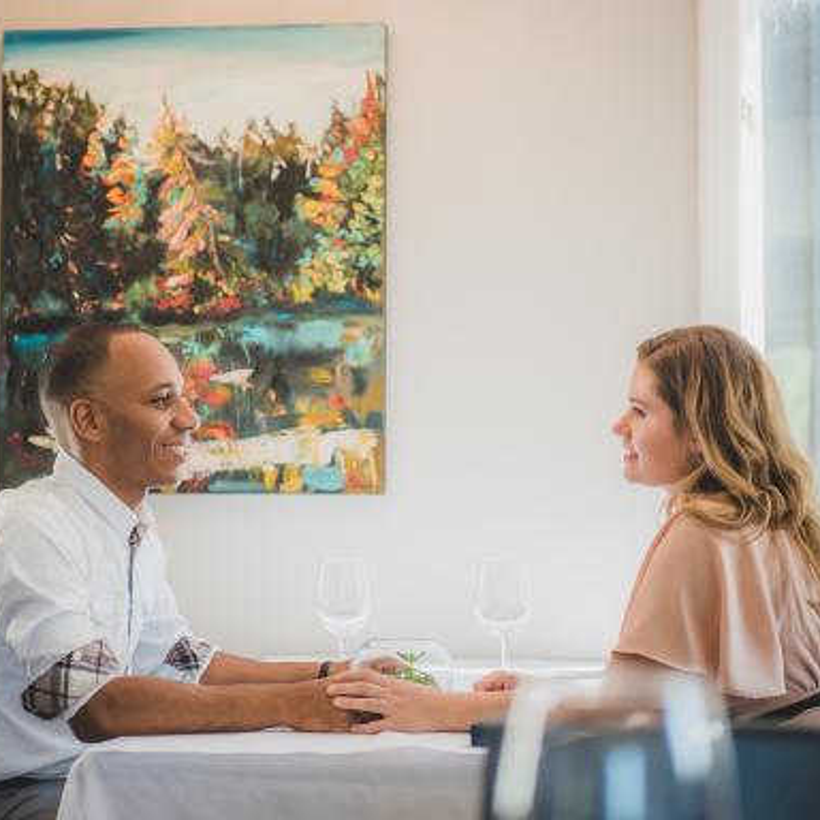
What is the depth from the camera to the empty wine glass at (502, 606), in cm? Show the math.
Edge pixels: (504, 557), (504, 669)
Physical size across the view ≈ 21.3 cm
Size in pixels = 669 - 557 = 112 px
Focal length ≈ 1230 px
Distance = focal length · physical size / size in pixels = 1230 · 21.3 / 112 = 233.9 cm
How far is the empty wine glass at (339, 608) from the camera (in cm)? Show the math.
Edge pixels: (343, 557), (343, 659)
Physical size across the view ≈ 19.0 cm
Size in pixels = 659 - 557 = 102 px
Distance = focal length · physical size / size in pixels = 1230 · 19.0 / 102 = 229.1 cm
